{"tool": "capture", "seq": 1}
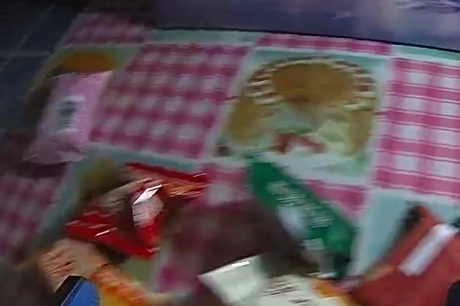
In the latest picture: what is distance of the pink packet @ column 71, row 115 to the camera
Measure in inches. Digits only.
13.0
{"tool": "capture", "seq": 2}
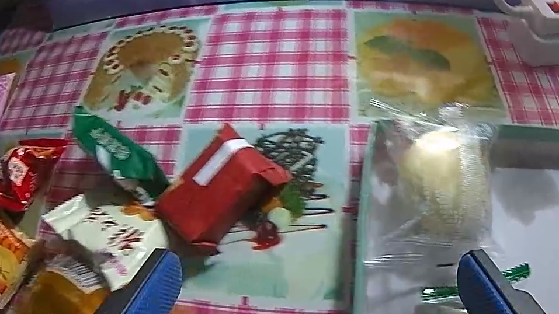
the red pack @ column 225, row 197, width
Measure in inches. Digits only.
1.8
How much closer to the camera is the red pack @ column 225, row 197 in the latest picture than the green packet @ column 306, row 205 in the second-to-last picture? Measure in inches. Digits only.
1.2
